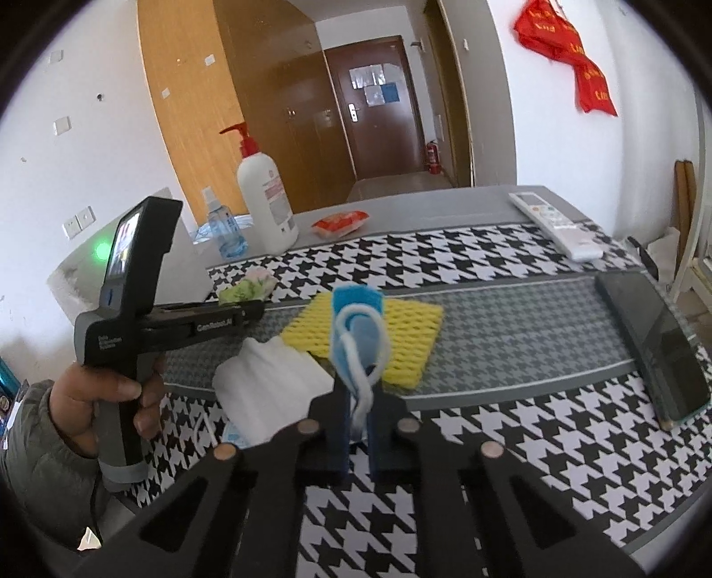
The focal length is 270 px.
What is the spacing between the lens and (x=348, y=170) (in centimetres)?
321.9

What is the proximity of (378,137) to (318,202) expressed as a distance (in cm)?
186.5

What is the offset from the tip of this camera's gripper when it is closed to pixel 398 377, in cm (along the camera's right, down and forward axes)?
(2.5, 1.0, 3.6)

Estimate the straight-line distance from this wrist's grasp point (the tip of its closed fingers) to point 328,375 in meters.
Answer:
0.053

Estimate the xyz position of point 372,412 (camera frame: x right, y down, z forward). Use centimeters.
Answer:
(0.5, 3.6, 8.4)

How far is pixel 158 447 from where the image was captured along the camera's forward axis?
0.523 feet

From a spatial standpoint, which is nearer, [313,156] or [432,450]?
[432,450]

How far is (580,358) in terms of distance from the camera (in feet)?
0.467

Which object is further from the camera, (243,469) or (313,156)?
(313,156)

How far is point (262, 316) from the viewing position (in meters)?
0.265

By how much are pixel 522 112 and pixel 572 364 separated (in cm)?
123.7

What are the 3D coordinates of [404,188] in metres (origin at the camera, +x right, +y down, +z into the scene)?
(0.548, -1.306, 2.901)

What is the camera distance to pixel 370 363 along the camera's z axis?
0.099 m

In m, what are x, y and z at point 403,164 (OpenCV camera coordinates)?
(0.654, -1.910, 3.381)

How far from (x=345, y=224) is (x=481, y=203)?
8.42 inches

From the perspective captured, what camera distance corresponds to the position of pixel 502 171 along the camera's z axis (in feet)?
3.836

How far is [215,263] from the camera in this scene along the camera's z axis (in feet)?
1.404

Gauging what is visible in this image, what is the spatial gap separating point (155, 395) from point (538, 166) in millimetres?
1454

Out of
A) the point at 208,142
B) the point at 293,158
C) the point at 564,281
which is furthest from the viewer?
the point at 293,158

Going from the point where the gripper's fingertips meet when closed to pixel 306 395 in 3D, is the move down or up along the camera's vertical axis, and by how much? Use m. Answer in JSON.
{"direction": "down", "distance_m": 0.023}

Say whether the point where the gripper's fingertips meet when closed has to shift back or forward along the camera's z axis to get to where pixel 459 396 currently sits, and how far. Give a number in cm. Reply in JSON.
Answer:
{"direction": "forward", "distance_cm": 2.5}

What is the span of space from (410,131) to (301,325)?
12.282ft

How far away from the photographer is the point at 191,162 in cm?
124.1

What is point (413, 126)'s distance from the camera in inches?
118.66

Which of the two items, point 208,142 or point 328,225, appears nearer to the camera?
point 328,225

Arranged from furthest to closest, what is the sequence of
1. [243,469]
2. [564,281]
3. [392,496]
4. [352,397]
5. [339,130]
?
[339,130], [564,281], [392,496], [352,397], [243,469]

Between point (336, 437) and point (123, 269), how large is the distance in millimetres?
154
